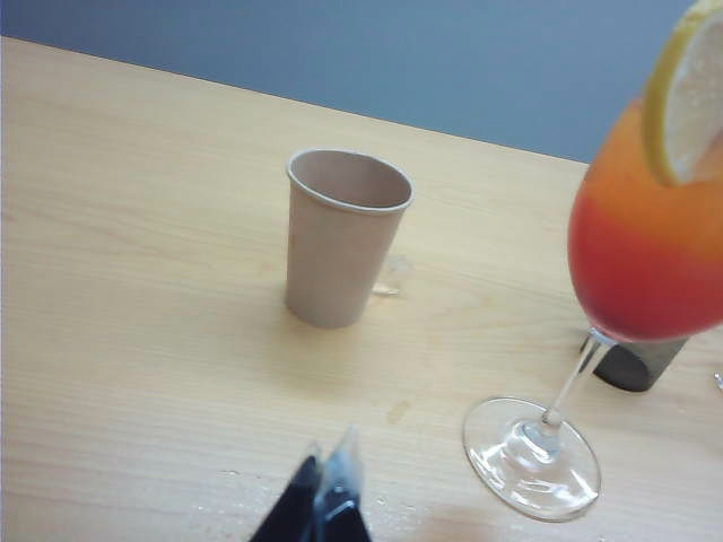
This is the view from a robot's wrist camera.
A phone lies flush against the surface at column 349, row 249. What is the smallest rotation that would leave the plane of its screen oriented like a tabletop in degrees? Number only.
80

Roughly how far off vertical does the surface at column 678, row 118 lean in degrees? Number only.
5

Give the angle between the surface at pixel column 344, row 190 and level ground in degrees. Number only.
75

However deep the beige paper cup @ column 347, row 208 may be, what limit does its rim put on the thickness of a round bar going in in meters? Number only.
0.066

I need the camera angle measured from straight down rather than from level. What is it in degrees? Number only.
56

